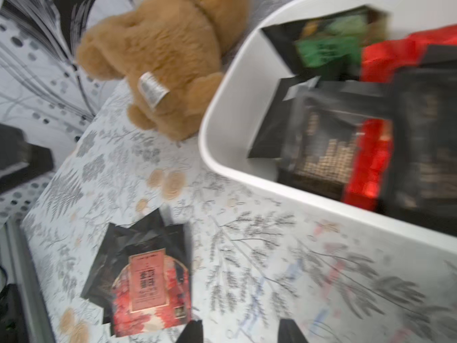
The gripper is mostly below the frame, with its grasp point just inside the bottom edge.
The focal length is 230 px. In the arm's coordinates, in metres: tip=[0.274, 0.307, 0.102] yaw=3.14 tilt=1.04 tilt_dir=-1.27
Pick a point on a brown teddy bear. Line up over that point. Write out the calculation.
Brown teddy bear: pixel (161, 45)
Where the gripper would land: (296, 334)
Error right in the picture ≈ -0.073 m
Error up in the picture ≈ 0.221 m
Picture right, in the arm's axes = (cos(yaw), sin(yaw)) = (cos(3.14), sin(3.14)) = (-1.000, 0.002)
Picture up, in the arm's axes = (-sin(yaw), cos(yaw)) = (-0.002, -1.000)
Move = error right × picture right + error up × picture up = -0.073 × (-1.000, 0.002) + 0.221 × (-0.002, -1.000) = (0.073, -0.221) m
Goal = tip + move = (0.274, 0.307) + (0.073, -0.221) = (0.347, 0.086) m
Length of the move = √(0.073² + (-0.221)²) = 0.233 m
Lined up before the move (within 0.02 m)? 0.233 ≥ 0.02, so no
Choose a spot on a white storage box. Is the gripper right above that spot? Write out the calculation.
White storage box: pixel (239, 104)
Where the gripper would land: (296, 334)
Error right in the picture ≈ -0.020 m
Error up in the picture ≈ 0.180 m
Picture right, in the arm's axes = (cos(yaw), sin(yaw)) = (cos(3.14), sin(3.14)) = (-1.000, 0.002)
Picture up, in the arm's axes = (-sin(yaw), cos(yaw)) = (-0.002, -1.000)
Move = error right × picture right + error up × picture up = -0.020 × (-1.000, 0.002) + 0.180 × (-0.002, -1.000) = (0.020, -0.180) m
Goal = tip + move = (0.274, 0.307) + (0.020, -0.180) = (0.294, 0.127) m
Length of the move = √(0.020² + (-0.180)²) = 0.181 m
Lined up (within 0.02 m)? 0.181 ≥ 0.02, so no
